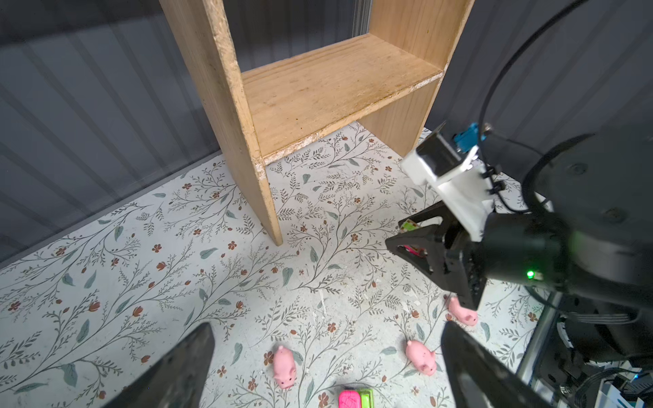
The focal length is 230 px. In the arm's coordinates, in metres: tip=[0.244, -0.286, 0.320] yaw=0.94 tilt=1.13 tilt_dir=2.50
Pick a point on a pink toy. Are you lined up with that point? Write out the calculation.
Pink toy: pixel (284, 360)
Going straight down, the gripper lands at: (323, 380)
Error right in the image ~ -0.055 m
Error up in the image ~ 0.021 m
Image right, in the arm's axes = (cos(yaw), sin(yaw)) = (cos(0.94), sin(0.94)) = (0.590, 0.808)
Image up, in the arm's axes = (-sin(yaw), cos(yaw)) = (-0.808, 0.590)
Move = error right * image right + error up * image up = -0.055 * (0.590, 0.808) + 0.021 * (-0.808, 0.590) = (-0.049, -0.032) m
New position = tip + move = (0.244, -0.286) + (-0.049, -0.032) = (0.195, -0.318) m
Length of the move = sqrt((-0.049)**2 + (-0.032)**2) = 0.059 m
Lined up (within 0.02 m)? 0.059 >= 0.02, so no
